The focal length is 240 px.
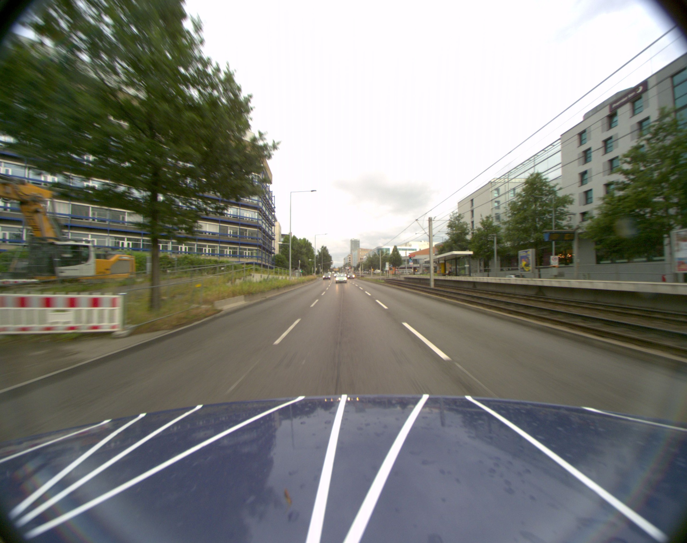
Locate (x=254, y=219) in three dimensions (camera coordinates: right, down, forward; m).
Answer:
(-18.61, -11.16, 49.71)

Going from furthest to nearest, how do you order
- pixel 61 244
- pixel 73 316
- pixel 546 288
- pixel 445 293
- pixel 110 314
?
1. pixel 445 293
2. pixel 546 288
3. pixel 61 244
4. pixel 73 316
5. pixel 110 314

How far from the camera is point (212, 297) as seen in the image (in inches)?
399

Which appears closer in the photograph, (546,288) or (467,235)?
(546,288)

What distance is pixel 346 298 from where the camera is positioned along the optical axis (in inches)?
589

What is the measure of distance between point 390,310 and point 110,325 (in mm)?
8949

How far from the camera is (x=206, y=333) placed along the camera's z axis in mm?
7184

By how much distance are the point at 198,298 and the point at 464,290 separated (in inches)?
863

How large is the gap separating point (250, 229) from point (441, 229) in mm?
37209

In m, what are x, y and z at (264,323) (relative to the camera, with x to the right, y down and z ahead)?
(-2.74, 1.70, 8.25)

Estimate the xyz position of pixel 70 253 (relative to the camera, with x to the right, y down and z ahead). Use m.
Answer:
(-12.32, -0.92, 10.82)

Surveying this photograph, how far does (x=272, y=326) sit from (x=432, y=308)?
6.58m

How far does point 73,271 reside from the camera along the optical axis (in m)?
12.2

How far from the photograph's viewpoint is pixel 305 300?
15.0 meters

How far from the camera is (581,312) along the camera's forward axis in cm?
999

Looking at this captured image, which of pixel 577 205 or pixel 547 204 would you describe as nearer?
pixel 547 204

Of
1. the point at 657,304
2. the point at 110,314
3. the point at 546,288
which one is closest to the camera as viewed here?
the point at 110,314

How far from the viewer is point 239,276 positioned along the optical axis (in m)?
16.0

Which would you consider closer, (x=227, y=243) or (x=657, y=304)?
(x=657, y=304)

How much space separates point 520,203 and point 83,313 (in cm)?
4432

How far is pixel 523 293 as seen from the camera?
17.7 metres

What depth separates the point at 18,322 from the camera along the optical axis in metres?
5.89

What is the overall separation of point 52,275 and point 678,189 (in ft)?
132
